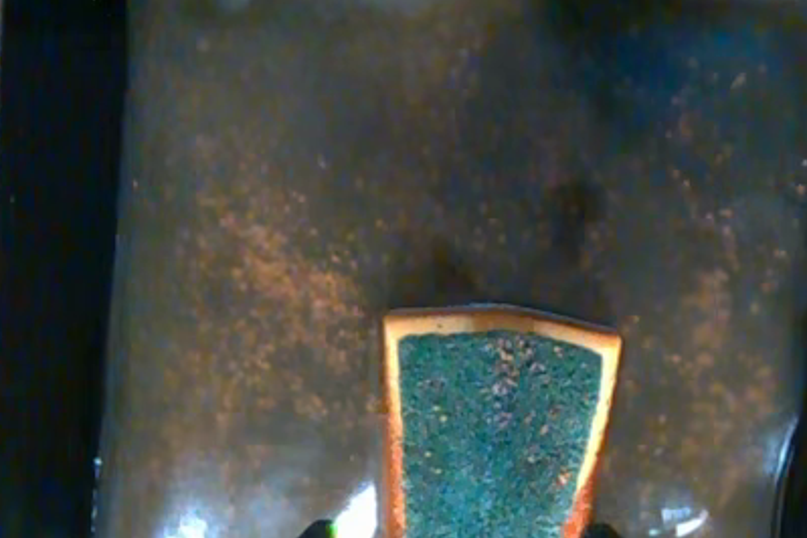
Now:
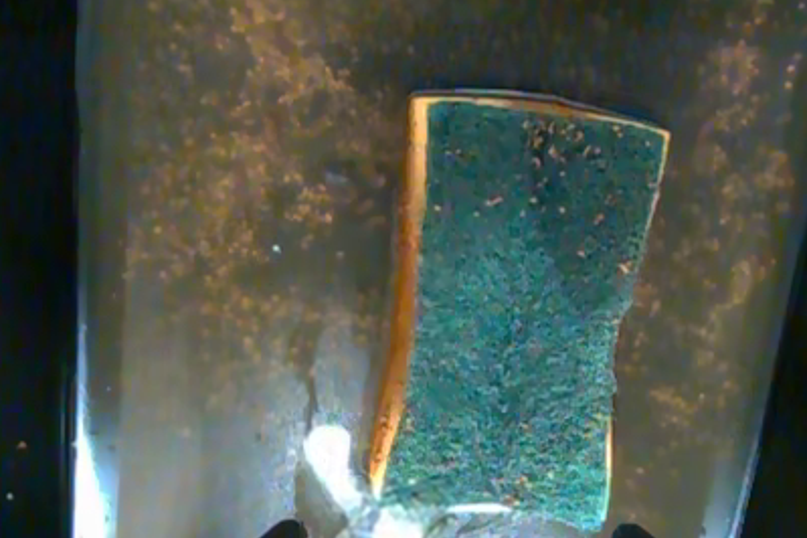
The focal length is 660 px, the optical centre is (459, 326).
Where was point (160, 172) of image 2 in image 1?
[178, 382]
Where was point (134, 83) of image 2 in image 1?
[156, 304]
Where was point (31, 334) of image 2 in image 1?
out of view
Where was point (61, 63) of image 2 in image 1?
[92, 293]
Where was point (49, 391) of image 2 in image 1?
out of view
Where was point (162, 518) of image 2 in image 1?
out of view
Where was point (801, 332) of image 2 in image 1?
[788, 530]
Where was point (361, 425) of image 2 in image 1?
out of view
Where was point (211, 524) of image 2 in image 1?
out of view
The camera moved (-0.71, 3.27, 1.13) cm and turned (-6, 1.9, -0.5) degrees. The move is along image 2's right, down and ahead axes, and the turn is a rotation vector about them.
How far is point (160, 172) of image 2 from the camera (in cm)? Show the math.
Same point in image 1: (178, 382)
Lens distortion: small
With the camera's turn undone = (178, 382) rotated by (6, -1.9, 0.5) degrees = (153, 310)
Parallax in y = 310 - 172 = 138 px
Pixels from centre = 310 - 326 = -16 px
Depth = (focal length · move down - pixels from centre · move ahead) / parallax = (660 · 3.27 - (-16) · 1.13) / 138 = (2158.2 - (-18.08)) / 138 = 2176.28 / 138 = 15.8 cm
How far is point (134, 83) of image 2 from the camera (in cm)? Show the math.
Same point in image 1: (156, 304)
Lens distortion: small
With the camera's turn undone = (156, 304) rotated by (6, -1.9, 0.5) degrees = (127, 231)
Parallax in y = 231 - 83 = 148 px
Pixels from centre = 231 - 326 = -95 px
Depth = (focal length · move down - pixels from centre · move ahead) / parallax = (660 · 3.27 - (-95) · 1.13) / 148 = (2158.2 - (-107.35)) / 148 = 2265.55 / 148 = 15.3 cm
